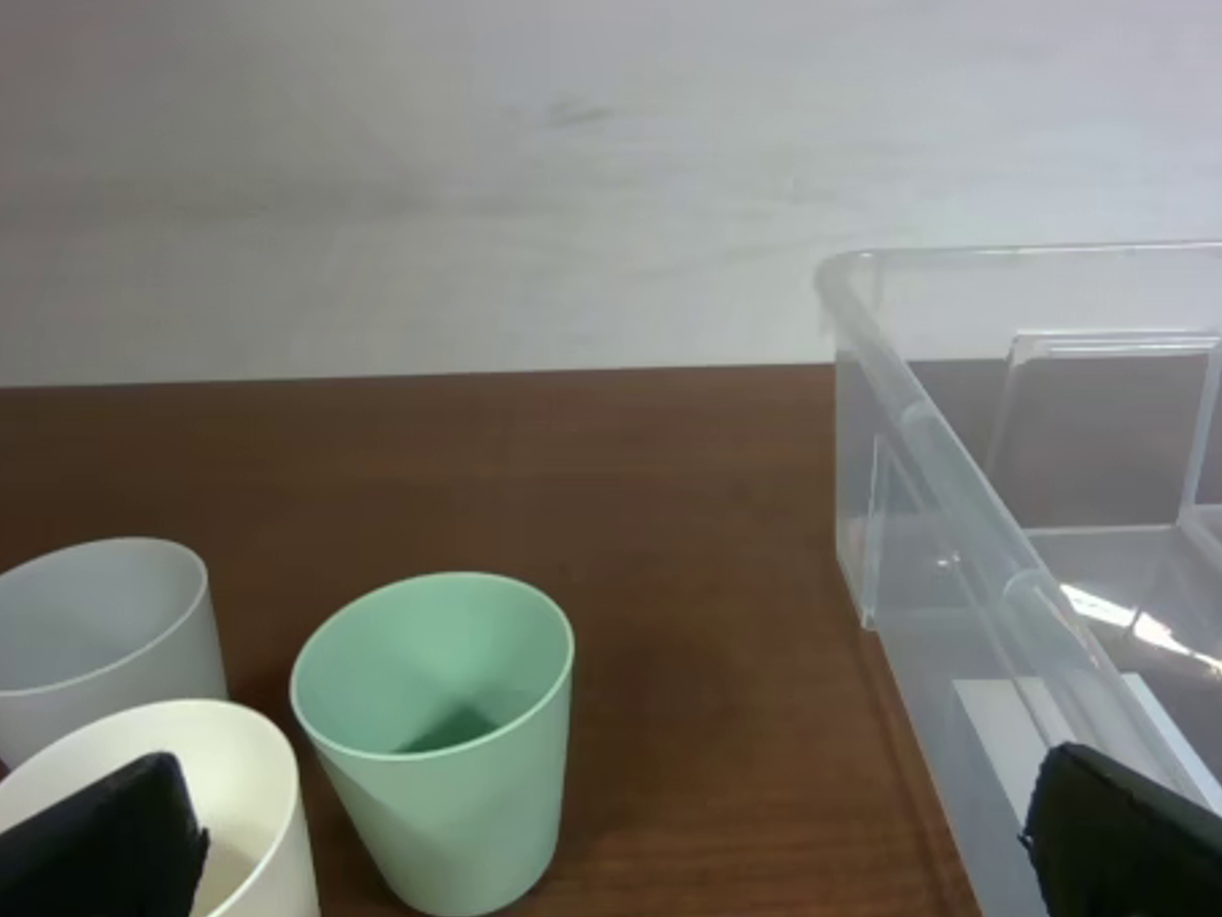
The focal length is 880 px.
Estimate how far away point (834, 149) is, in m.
0.555
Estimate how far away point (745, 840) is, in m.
0.289
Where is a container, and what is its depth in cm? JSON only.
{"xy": [1164, 422], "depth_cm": 40.2}
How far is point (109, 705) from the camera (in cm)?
24.7
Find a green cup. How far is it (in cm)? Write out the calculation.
Pixel: (432, 678)
Edges: (414, 908), (439, 575)
Size in pixels = √((439 - 414)² + (908 - 575)²) = 334 px
Actual size ≈ 10.0 cm
Depth = focal length · actual size / size in pixels = 880 · 10.0 / 334 = 26.3 cm
